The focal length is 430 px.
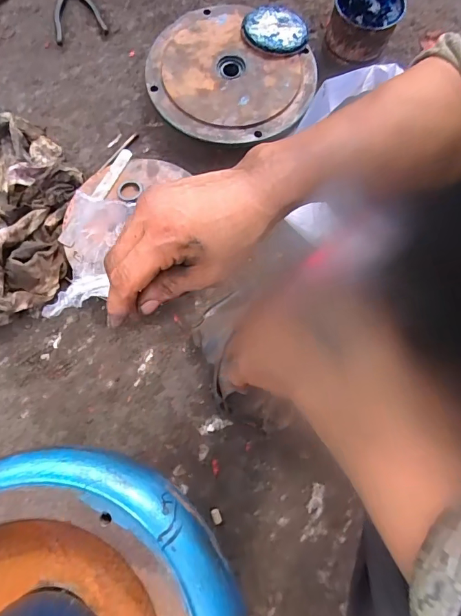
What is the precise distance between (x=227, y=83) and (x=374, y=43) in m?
0.276

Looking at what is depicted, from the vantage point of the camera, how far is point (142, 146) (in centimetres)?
73.0

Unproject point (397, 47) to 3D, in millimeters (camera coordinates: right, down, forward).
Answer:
(319, -505, 799)

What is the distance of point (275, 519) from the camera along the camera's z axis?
0.627 m

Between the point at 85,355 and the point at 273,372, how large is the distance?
1.278 feet

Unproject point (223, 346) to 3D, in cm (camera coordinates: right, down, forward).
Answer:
(-1.2, 4.8, 58.7)

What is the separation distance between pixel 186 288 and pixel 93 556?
1.100 ft

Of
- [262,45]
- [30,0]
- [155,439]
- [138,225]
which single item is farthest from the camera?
[30,0]

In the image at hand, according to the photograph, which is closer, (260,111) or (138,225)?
(138,225)

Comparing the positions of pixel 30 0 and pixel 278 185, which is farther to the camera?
pixel 30 0

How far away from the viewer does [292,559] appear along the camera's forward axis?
61.7 centimetres

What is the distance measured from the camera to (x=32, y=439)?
24.47 inches

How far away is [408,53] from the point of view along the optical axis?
2.610ft

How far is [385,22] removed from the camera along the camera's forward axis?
748 mm

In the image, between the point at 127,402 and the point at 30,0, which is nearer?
the point at 127,402

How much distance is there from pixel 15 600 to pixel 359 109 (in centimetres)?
56.6

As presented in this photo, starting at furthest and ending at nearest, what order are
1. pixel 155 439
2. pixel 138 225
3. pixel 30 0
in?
pixel 30 0
pixel 155 439
pixel 138 225

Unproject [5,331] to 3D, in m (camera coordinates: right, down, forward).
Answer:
(-0.350, 0.033, 0.646)

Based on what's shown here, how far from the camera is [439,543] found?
0.853ft

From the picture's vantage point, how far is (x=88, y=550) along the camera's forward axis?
1.565 feet

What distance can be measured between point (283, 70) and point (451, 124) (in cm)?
47.1

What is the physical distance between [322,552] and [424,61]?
0.589m

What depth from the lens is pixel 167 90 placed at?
685 millimetres
